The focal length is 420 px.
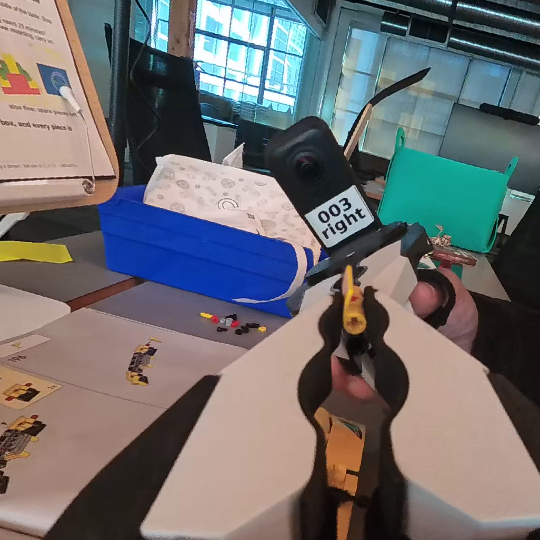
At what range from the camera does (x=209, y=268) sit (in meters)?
0.578

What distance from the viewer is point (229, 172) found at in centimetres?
70.6

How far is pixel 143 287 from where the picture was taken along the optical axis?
0.593 metres

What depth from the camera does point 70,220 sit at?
244.9 cm

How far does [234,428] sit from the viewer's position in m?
0.081

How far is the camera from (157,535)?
0.207ft

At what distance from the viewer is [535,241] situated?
126.0cm

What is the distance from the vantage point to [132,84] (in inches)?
54.52

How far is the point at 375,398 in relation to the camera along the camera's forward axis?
0.402 metres

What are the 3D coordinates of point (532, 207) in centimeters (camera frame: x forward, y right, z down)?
(130.8, 87.4, -21.2)

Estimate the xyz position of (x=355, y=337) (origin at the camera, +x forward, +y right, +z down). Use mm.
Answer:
(145, 30, 24)
